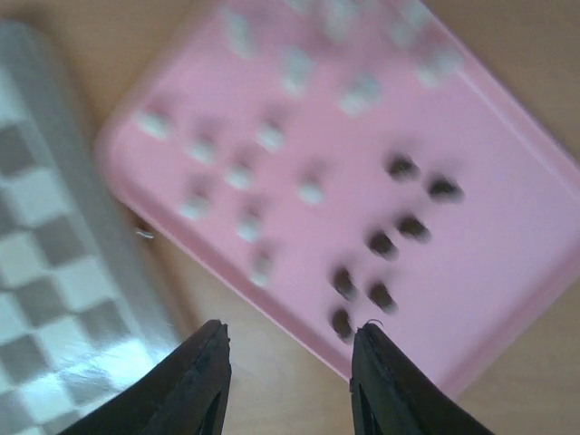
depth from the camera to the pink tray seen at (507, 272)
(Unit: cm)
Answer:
26.7 cm.
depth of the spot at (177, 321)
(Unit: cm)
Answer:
24.4 cm.
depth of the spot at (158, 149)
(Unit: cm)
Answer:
23.7 cm.
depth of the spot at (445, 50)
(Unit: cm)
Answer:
23.6 cm.
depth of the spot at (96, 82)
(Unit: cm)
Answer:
22.7 cm.
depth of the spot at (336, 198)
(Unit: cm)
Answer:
25.1 cm.
